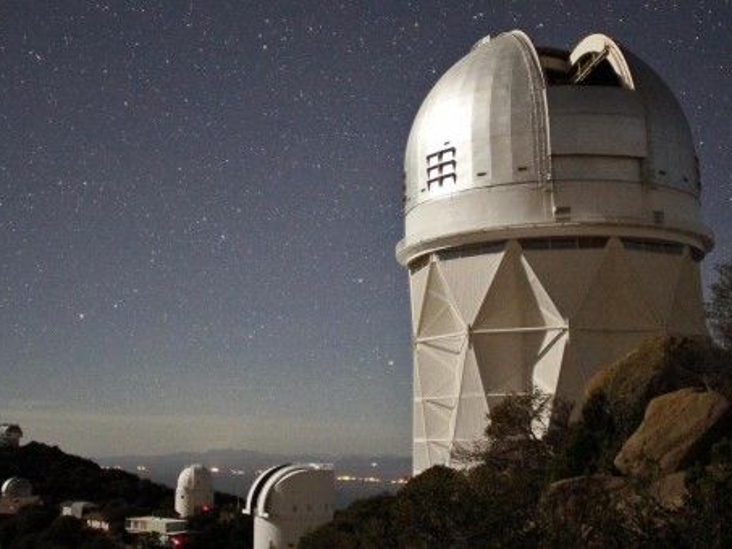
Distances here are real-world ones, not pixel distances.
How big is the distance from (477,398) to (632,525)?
55.9 ft

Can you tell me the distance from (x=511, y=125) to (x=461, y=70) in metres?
3.71

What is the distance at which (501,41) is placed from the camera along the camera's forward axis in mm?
31389

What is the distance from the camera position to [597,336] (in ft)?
91.4

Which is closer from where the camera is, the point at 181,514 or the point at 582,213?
the point at 582,213

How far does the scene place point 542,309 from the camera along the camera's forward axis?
92.4ft

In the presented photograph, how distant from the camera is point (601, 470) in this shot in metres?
17.6

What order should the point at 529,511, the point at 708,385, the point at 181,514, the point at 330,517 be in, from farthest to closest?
the point at 181,514
the point at 330,517
the point at 708,385
the point at 529,511

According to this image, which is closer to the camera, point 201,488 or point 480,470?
point 480,470

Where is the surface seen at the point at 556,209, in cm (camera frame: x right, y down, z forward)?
(600, -206, 2790)

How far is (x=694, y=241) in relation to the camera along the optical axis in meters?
29.9

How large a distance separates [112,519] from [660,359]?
30.6 meters

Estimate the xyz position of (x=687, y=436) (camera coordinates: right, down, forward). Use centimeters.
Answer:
(557, 281, 1540)

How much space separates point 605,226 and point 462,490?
15856 mm

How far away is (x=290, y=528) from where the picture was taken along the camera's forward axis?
3323 cm

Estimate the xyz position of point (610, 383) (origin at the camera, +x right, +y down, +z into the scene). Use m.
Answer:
(5.66, 2.53, 20.61)

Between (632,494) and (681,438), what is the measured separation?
1944 mm

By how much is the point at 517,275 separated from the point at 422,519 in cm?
1556

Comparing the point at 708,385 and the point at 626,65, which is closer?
the point at 708,385

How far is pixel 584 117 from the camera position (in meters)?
28.2

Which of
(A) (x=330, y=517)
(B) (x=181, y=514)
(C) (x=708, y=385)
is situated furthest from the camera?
(B) (x=181, y=514)

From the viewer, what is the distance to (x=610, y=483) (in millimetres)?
15382

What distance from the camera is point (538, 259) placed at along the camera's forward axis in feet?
92.7
